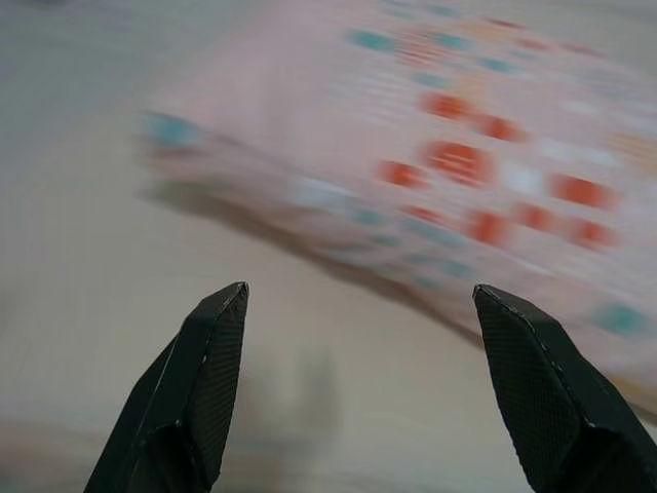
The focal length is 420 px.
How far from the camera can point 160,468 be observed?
0.066 meters

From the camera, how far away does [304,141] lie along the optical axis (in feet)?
1.038

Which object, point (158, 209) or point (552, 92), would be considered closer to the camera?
point (552, 92)

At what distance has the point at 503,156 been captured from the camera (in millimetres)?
316

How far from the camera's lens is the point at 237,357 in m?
0.100

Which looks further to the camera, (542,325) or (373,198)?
(373,198)

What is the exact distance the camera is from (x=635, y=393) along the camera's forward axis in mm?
311

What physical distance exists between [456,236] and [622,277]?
0.380 ft

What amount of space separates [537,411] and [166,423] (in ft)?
0.216

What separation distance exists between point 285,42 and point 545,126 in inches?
8.82

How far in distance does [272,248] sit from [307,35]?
195mm

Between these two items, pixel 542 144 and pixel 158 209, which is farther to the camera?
pixel 158 209

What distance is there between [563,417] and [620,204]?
0.296 m

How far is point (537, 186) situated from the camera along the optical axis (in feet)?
1.008

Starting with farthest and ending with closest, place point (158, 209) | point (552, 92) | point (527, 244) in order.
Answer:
1. point (158, 209)
2. point (552, 92)
3. point (527, 244)

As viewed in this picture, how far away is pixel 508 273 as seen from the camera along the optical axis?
11.74 inches

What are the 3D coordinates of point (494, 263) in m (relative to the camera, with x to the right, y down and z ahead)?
(0.119, 0.015, 0.299)

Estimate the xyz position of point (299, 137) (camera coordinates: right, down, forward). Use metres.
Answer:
(-0.021, -0.080, 0.317)

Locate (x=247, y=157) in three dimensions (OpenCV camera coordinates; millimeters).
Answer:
(-60, -64, 318)

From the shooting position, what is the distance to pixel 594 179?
31.1 cm

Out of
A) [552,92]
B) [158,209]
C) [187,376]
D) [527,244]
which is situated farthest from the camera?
[158,209]

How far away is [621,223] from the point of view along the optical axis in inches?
11.73
